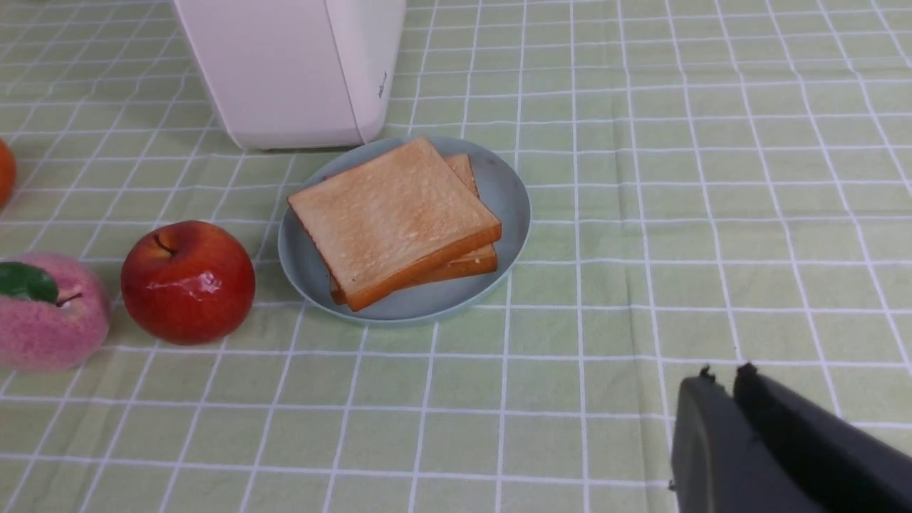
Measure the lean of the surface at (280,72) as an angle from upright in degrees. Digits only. 3
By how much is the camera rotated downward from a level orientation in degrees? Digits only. 49
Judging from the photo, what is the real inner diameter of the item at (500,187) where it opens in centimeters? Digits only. 17.9
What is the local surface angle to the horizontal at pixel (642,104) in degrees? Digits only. 0
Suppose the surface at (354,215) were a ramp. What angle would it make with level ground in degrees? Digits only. 0
